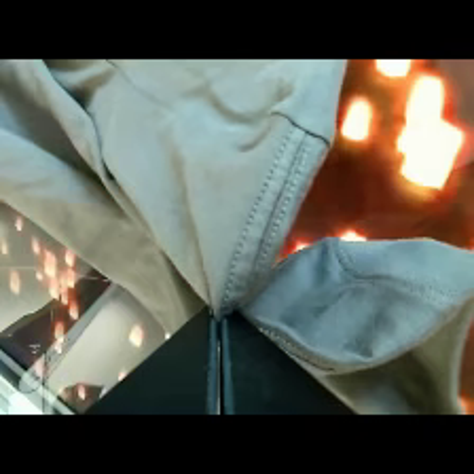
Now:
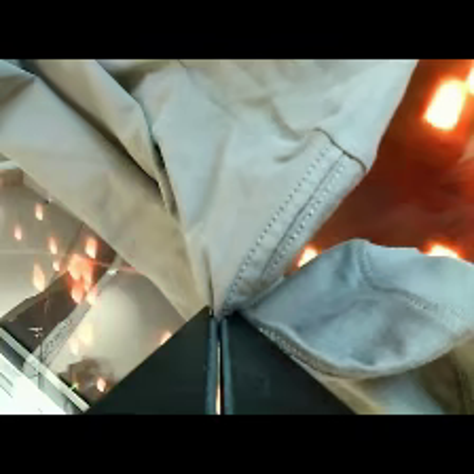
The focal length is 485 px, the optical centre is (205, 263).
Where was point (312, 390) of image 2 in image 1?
on the gripper
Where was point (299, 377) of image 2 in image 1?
on the gripper
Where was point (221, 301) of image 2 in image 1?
moved
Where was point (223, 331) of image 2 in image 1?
on the gripper
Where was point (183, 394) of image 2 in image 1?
on the gripper
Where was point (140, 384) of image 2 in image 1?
on the gripper
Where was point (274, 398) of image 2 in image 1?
on the gripper
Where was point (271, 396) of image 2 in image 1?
on the gripper
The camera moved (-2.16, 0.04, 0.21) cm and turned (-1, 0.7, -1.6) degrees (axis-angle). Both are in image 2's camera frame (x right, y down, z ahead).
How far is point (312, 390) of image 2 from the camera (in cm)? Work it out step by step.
In image 1: it moves with the camera, so can't triangulate
Depth by eye ≈ 10.7 cm
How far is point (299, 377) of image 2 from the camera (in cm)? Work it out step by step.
In image 1: it moves with the camera, so can't triangulate
Depth by eye ≈ 11.2 cm
